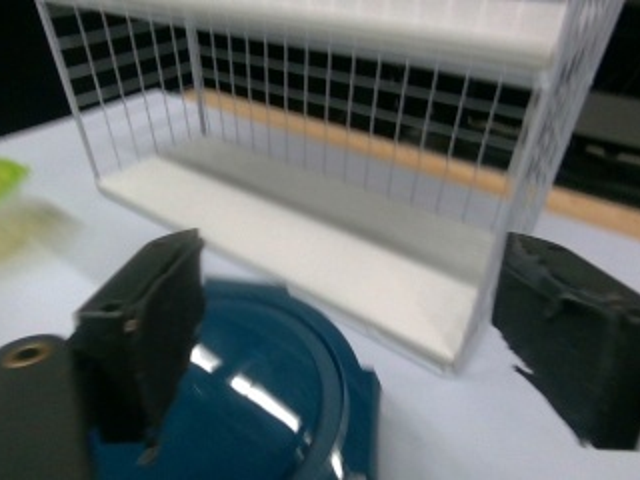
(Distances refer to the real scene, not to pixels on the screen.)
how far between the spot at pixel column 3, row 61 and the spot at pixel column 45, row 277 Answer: 629 mm
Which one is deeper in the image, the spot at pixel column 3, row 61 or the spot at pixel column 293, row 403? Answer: The spot at pixel column 3, row 61
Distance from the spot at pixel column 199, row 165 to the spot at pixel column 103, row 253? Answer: 151 mm
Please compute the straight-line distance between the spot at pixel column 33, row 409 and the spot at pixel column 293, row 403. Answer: 150 mm
